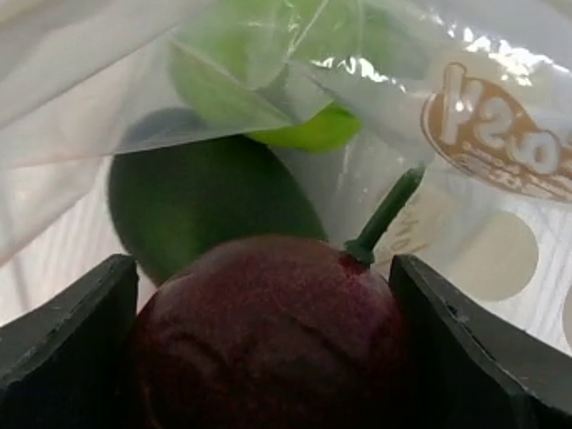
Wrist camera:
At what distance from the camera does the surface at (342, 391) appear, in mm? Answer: ~108mm
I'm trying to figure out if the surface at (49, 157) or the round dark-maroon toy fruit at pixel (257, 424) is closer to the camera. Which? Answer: The round dark-maroon toy fruit at pixel (257, 424)
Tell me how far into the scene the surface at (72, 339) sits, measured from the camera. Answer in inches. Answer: ~4.0in
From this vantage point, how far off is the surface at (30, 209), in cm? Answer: ~26.7cm
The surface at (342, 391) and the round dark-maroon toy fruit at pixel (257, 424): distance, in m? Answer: ~0.015m
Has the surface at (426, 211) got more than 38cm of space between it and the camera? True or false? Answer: False
